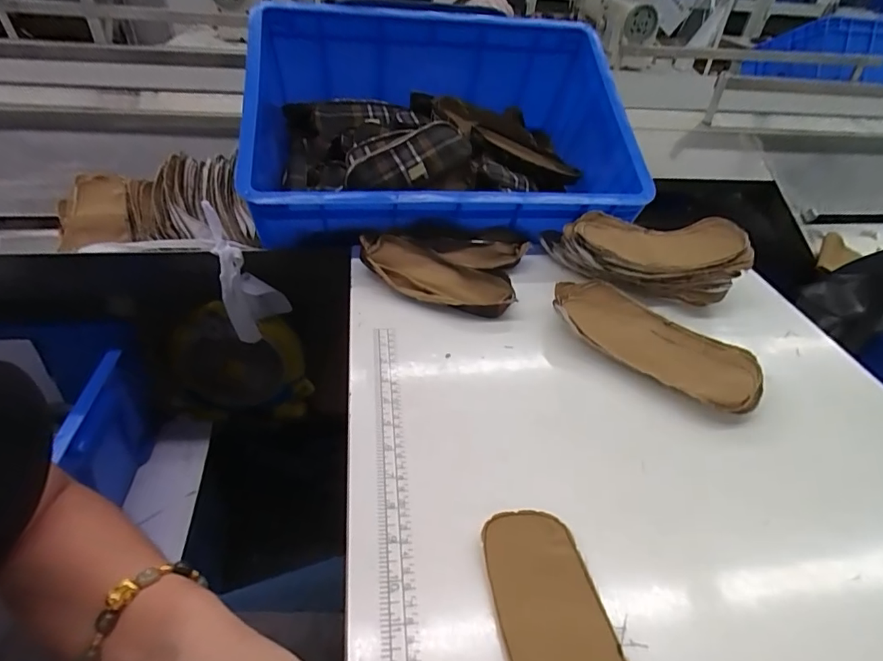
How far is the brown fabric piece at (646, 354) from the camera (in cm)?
49.2
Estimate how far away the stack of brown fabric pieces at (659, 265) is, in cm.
58.9
